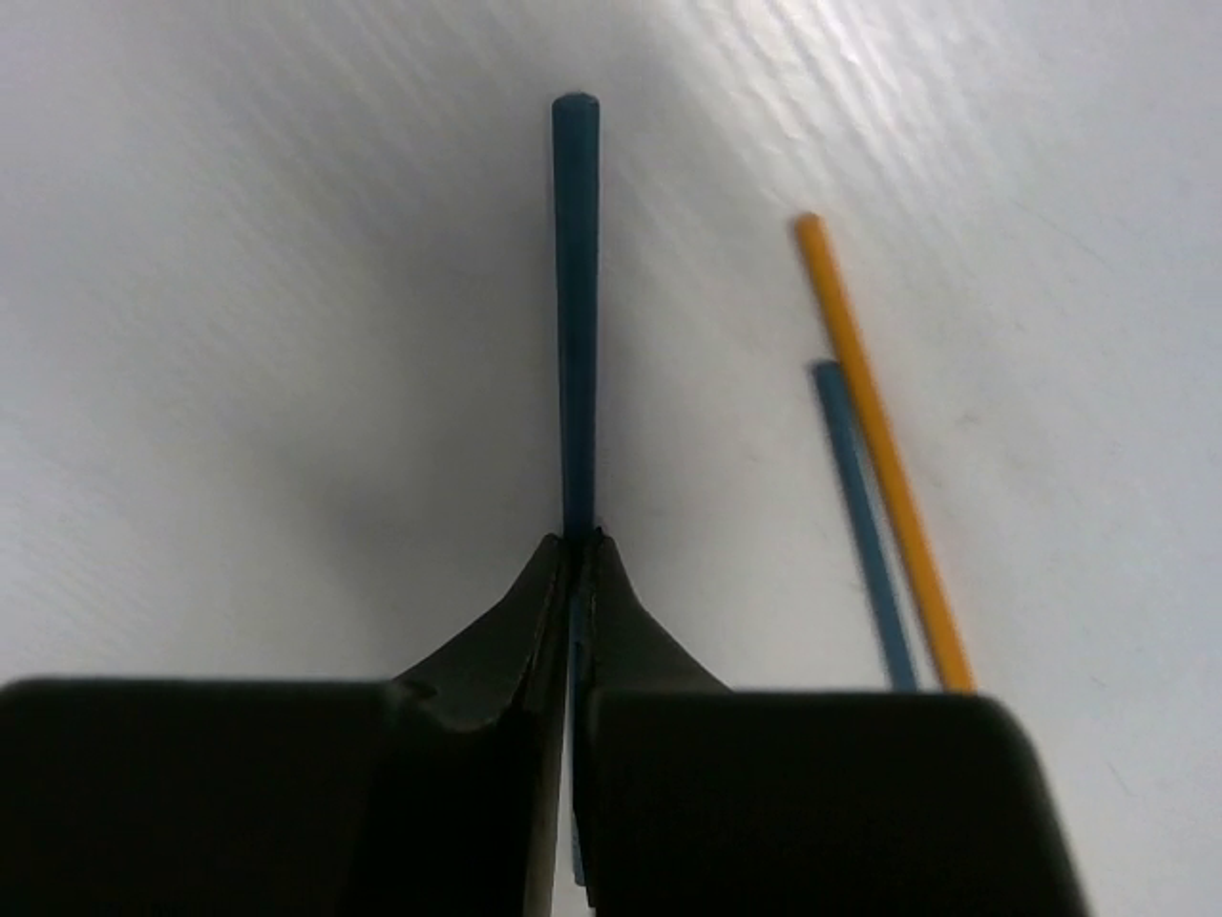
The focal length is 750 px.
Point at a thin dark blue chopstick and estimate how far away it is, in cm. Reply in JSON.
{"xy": [575, 113], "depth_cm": 11.0}
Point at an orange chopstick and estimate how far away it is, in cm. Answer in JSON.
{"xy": [812, 237], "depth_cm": 11.9}
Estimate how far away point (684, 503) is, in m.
0.144
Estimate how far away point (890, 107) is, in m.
0.111
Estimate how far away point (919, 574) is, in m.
0.151
